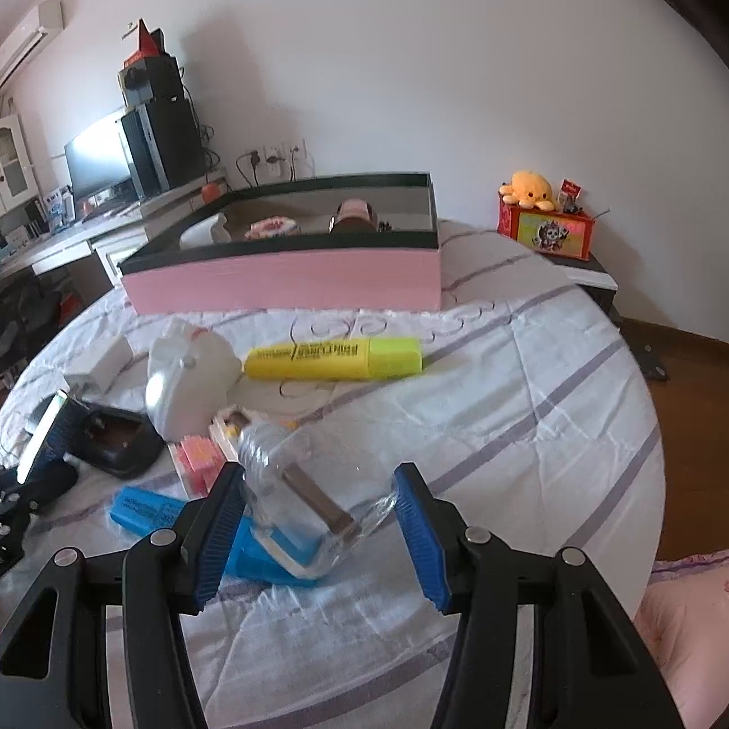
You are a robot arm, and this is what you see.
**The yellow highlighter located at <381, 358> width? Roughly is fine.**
23 mm

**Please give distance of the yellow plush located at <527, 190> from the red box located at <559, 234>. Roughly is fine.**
181 mm

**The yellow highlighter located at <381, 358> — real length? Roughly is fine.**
102 mm

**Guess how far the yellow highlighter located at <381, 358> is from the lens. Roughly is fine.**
181 mm

